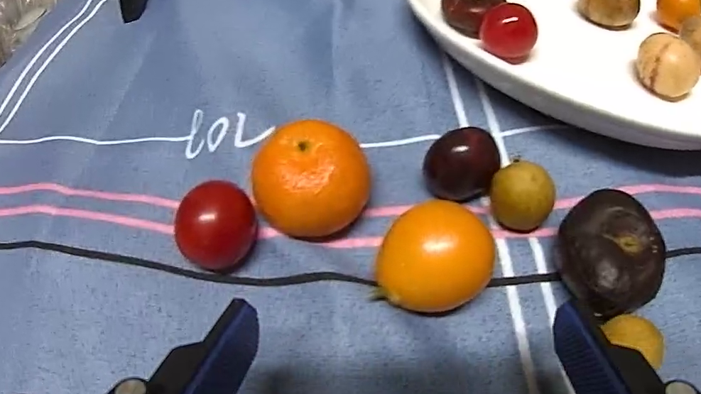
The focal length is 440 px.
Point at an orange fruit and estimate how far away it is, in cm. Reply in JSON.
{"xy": [311, 181], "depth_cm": 14.7}
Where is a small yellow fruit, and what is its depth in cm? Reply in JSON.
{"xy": [631, 331], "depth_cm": 11.8}
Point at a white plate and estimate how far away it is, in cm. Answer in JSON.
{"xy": [579, 79], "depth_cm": 22.2}
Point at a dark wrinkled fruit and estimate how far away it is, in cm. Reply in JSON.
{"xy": [611, 245], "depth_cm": 13.6}
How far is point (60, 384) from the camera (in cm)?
11.1
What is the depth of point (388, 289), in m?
0.14
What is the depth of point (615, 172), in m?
0.18
